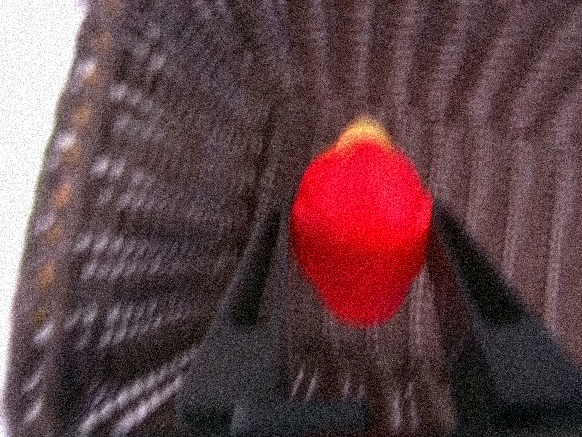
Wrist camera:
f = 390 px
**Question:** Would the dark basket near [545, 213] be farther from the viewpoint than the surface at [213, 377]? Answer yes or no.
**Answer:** Yes.

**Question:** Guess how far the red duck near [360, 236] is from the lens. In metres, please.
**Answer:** Roughly 0.094 m.

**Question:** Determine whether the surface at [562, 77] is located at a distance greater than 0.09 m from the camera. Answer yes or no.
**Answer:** Yes.

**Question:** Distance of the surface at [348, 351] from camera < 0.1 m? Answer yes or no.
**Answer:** No.

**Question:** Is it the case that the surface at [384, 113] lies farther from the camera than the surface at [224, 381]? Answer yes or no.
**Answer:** Yes.

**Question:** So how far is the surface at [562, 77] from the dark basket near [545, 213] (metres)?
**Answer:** Roughly 0.067 m.

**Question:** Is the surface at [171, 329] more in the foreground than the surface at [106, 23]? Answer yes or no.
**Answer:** No.

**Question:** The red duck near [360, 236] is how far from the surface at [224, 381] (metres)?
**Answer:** Roughly 0.046 m.

